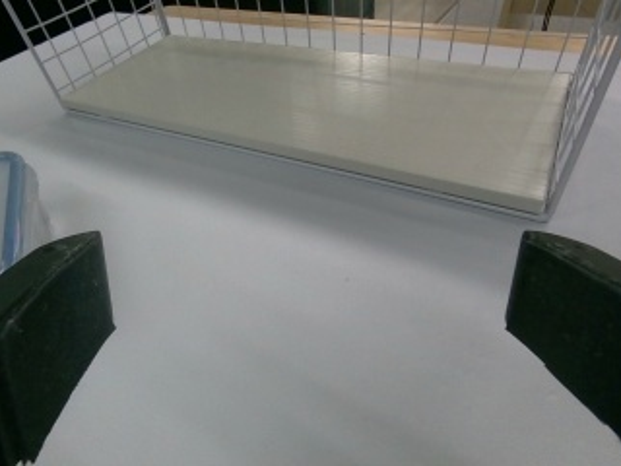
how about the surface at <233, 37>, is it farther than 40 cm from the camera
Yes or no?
Yes.
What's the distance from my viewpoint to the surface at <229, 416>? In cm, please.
It's 16.8 cm away.
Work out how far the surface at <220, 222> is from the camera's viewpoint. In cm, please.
Close to 25.1 cm.
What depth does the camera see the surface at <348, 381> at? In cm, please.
The depth is 17.4 cm.
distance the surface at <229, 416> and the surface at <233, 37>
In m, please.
It's about 0.435 m.
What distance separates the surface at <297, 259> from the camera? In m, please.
Looks like 0.224 m.
